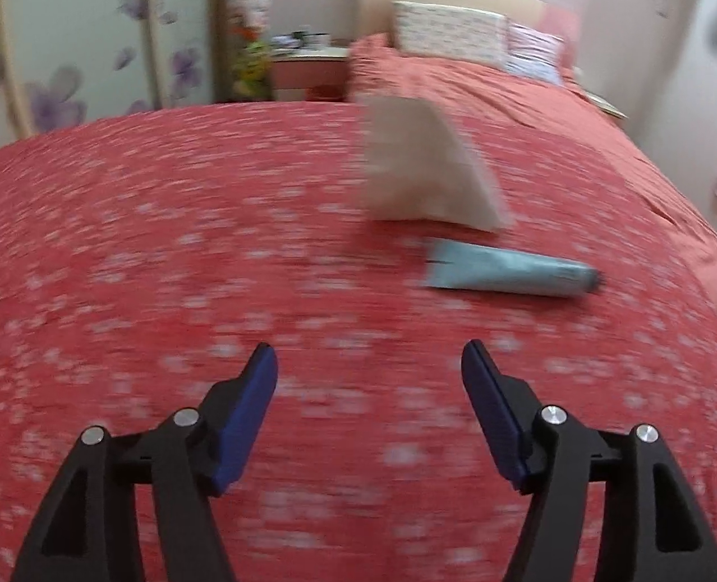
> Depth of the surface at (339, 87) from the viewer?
~161.1 centimeters
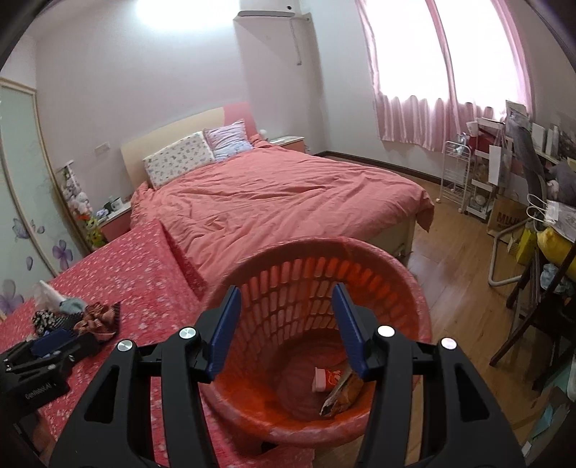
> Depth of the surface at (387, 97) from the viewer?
~184.6 centimeters
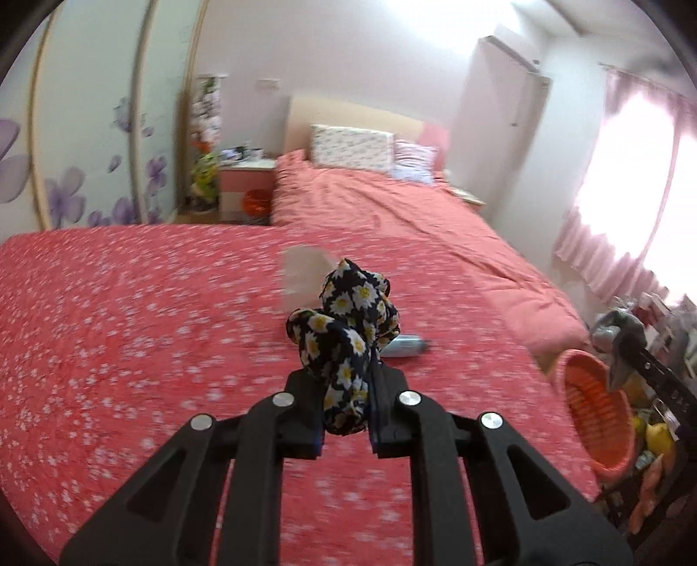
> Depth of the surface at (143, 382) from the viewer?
~18.6 centimeters
